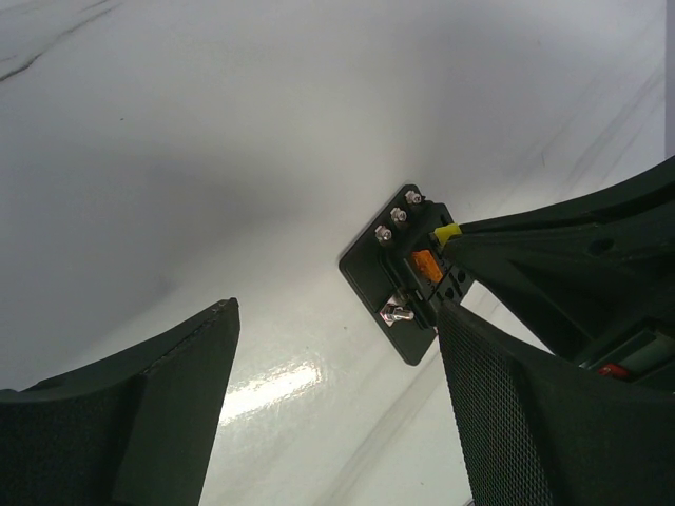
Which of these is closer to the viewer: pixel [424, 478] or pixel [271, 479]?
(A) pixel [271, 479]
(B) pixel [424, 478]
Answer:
A
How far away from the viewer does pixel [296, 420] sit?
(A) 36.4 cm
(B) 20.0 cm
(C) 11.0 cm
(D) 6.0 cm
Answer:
B
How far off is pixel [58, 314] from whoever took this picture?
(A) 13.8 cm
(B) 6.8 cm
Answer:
A
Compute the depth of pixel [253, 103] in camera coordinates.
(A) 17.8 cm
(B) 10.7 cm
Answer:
A
